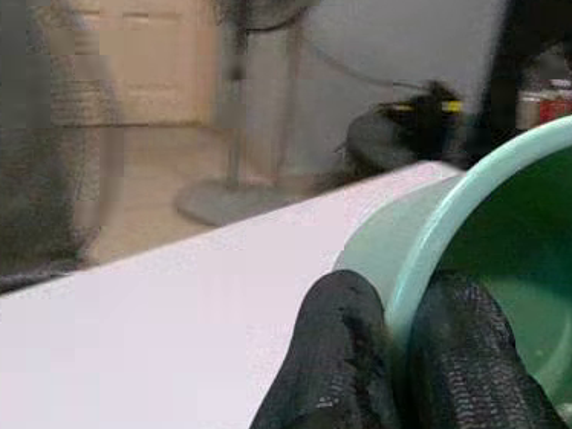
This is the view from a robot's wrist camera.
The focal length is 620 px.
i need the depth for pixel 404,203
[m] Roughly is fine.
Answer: 0.13
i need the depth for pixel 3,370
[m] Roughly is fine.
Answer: 0.36
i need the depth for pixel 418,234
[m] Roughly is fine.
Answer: 0.09
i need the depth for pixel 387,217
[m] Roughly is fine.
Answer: 0.13
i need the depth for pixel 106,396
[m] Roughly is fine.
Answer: 0.35
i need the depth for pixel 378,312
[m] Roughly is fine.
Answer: 0.08
